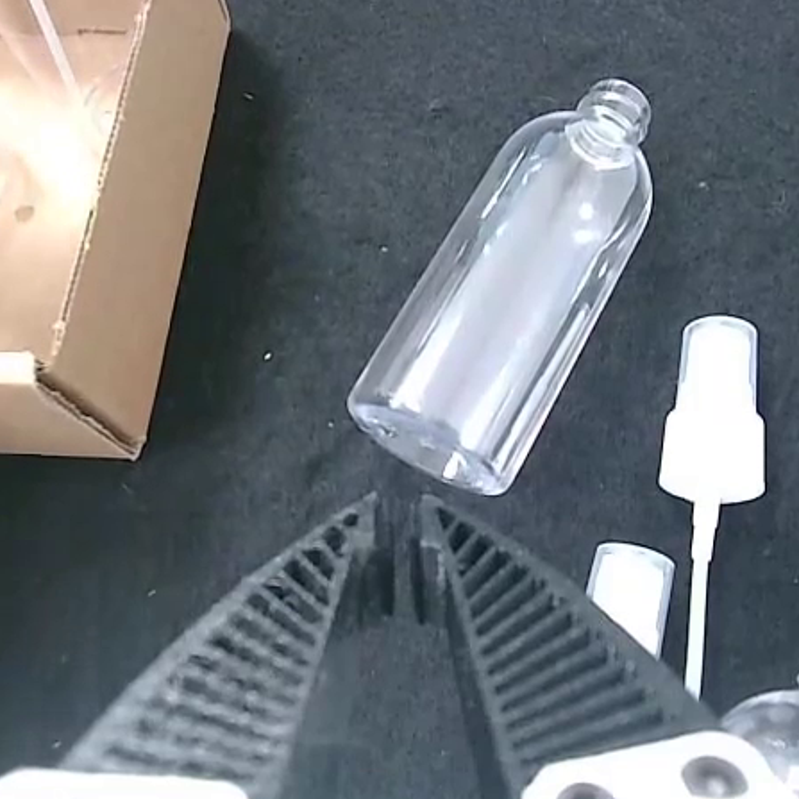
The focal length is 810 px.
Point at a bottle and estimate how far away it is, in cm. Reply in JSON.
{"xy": [460, 385], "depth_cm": 17.9}
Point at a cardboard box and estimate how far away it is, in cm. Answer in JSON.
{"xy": [34, 313], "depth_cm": 23.0}
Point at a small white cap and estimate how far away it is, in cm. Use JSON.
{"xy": [714, 426], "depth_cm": 18.7}
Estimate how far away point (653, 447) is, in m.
0.201
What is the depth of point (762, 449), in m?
0.198
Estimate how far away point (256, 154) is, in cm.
24.5
